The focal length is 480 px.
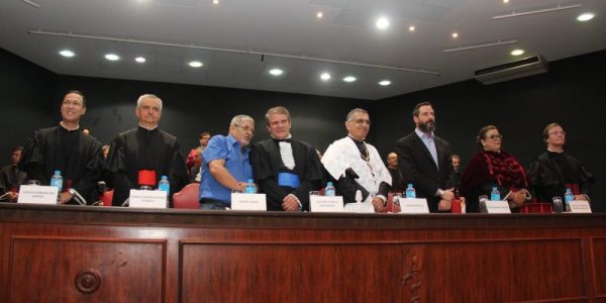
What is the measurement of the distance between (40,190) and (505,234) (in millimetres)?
2468

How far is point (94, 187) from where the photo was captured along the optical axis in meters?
3.27

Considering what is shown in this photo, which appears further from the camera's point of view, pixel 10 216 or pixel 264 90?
pixel 264 90

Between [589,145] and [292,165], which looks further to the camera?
[589,145]

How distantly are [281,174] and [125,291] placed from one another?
135 centimetres

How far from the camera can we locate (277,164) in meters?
3.19

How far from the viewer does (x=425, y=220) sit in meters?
2.59

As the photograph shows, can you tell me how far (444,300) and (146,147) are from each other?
2.10m

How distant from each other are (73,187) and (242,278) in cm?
161

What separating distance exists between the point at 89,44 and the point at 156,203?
5.00 metres

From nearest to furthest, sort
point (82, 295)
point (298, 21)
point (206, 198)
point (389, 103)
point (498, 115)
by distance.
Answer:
point (82, 295) → point (206, 198) → point (298, 21) → point (498, 115) → point (389, 103)

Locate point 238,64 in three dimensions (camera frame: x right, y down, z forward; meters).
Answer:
(-0.98, -1.33, 7.35)

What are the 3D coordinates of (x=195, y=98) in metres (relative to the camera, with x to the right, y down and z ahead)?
(-1.88, -0.93, 8.41)

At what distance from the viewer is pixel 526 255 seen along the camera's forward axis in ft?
9.21

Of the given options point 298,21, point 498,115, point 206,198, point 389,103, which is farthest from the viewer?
point 389,103

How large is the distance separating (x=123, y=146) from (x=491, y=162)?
2929 millimetres

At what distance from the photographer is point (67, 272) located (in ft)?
6.61

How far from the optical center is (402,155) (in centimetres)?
378

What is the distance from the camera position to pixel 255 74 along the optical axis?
7.85 meters

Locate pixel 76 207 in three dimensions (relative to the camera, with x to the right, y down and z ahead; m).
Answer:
(-0.96, 0.24, 2.05)

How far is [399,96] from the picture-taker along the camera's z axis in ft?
30.0

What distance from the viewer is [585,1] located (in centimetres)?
535

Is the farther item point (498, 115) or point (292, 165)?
point (498, 115)
